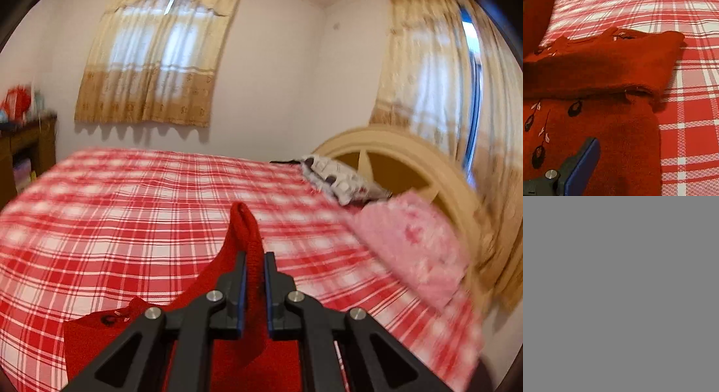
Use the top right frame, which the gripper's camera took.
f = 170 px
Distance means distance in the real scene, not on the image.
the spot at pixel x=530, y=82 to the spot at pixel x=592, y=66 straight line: 131 millimetres.
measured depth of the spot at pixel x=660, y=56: 219 millimetres.
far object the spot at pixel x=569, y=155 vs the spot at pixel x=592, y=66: The spot at pixel x=592, y=66.
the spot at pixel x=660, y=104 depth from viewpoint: 192 millimetres.
